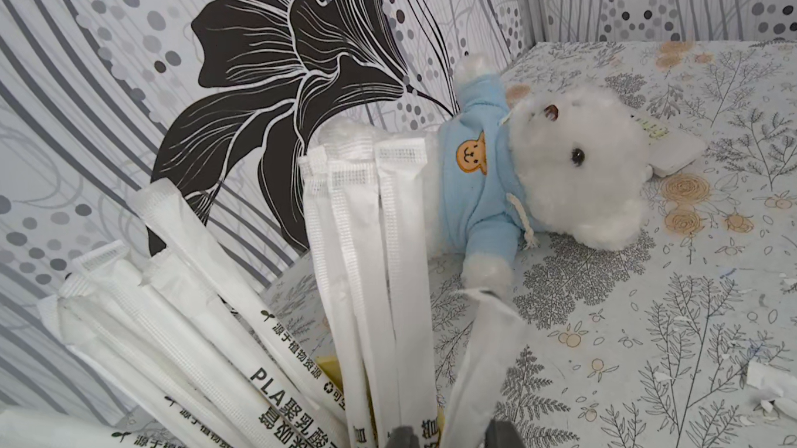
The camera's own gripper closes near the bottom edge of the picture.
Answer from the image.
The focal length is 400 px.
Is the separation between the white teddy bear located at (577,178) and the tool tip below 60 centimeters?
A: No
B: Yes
B: Yes
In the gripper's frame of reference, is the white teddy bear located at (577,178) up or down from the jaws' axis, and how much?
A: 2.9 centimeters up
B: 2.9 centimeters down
B: 2.9 centimeters down
